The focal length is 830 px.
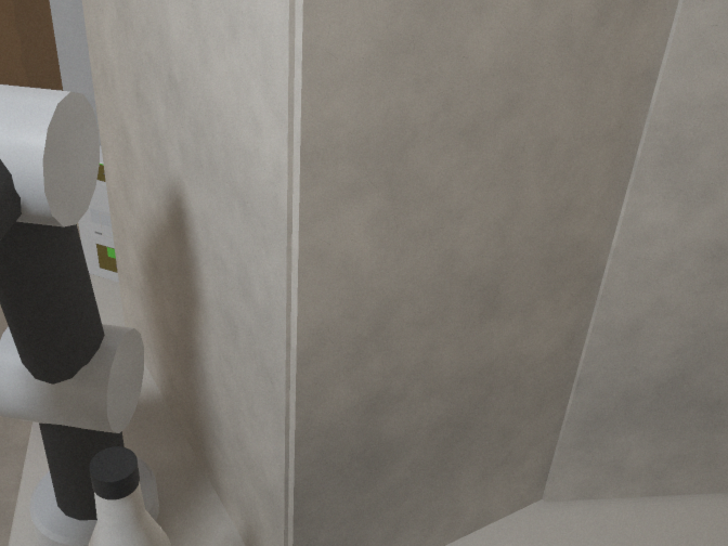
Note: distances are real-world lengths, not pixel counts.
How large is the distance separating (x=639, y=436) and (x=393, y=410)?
28.9 centimetres

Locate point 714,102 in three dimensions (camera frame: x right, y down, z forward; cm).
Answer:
(24.6, -12.0, 58.8)

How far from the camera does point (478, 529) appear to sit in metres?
0.791

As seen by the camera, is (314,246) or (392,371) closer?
(314,246)

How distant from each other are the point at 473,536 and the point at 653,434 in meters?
0.193

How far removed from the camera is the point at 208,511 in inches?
31.05

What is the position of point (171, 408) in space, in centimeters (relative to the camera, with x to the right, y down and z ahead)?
(-20.6, 14.6, 88.9)

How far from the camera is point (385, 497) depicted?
679 mm

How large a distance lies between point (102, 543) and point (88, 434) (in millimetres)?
140

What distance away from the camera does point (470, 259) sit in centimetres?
57.6

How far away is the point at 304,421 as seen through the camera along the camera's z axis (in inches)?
22.65

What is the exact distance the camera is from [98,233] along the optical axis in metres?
1.045

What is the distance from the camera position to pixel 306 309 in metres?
0.519

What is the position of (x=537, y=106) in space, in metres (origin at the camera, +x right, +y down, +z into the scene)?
(0.111, -0.106, 0.531)

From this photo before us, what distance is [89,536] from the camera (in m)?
0.716

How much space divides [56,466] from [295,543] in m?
0.216

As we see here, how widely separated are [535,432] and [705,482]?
0.213 metres

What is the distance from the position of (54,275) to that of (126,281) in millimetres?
368

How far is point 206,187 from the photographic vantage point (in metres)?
0.598
